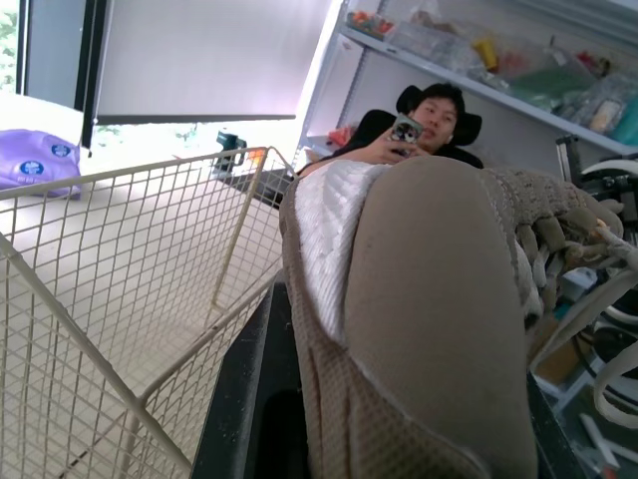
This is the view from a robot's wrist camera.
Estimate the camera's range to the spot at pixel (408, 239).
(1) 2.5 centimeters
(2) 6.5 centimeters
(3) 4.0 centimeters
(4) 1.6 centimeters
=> (2)
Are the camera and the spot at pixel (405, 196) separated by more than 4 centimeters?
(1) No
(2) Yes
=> (2)
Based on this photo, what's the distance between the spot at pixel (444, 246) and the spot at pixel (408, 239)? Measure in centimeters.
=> 0.6 centimeters.
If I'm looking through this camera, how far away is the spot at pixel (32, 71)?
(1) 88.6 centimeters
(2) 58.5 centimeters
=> (1)
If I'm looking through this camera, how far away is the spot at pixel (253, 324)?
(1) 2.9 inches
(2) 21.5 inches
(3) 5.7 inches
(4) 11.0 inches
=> (1)
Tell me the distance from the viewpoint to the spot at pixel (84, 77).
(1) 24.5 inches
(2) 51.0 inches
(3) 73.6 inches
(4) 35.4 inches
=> (4)
